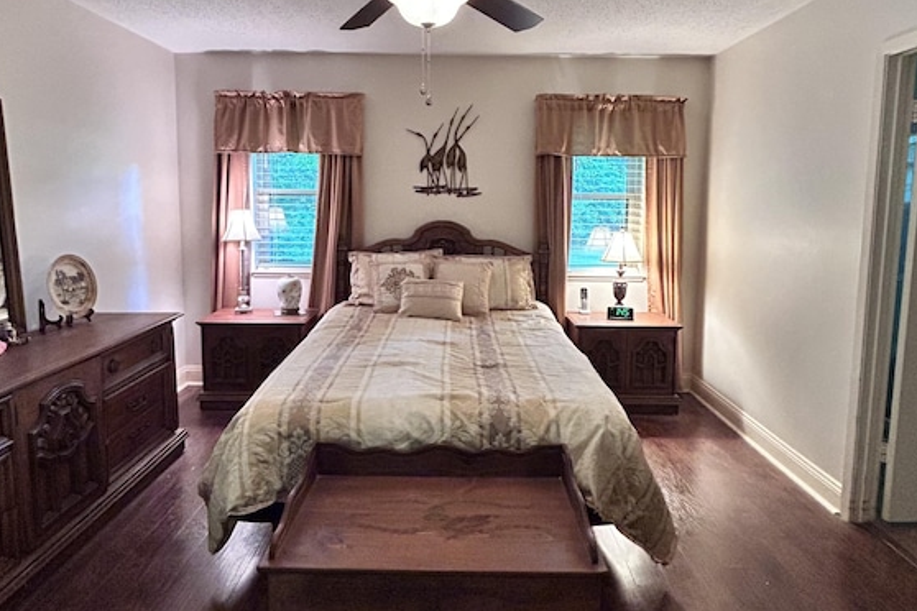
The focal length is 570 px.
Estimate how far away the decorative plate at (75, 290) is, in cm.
309.2
